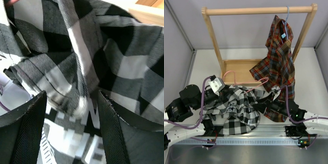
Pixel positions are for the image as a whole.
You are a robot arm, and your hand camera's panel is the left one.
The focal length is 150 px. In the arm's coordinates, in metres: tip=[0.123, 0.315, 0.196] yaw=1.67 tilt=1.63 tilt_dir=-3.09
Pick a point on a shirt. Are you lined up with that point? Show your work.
Shirt: pixel (68, 91)
Spot straight below the gripper: (134, 144)
Gap right in the image ≈ -0.006 m
Gap up in the image ≈ 0.008 m
Image right, in the arm's axes = (cos(yaw), sin(yaw)) = (cos(1.67), sin(1.67)) = (-0.099, 0.995)
Image up, in the arm's axes = (-sin(yaw), cos(yaw)) = (-0.995, -0.099)
Move = gap right × image right + gap up × image up = -0.006 × (-0.099, 0.995) + 0.008 × (-0.995, -0.099) = (-0.007, -0.007) m
Target = tip + move = (0.123, 0.315) + (-0.007, -0.007) = (0.116, 0.308) m
Length of the move = √((-0.007)² + (-0.007)²) = 0.010 m
Lined up (within 0.02 m)? 0.010 < 0.02, so yes
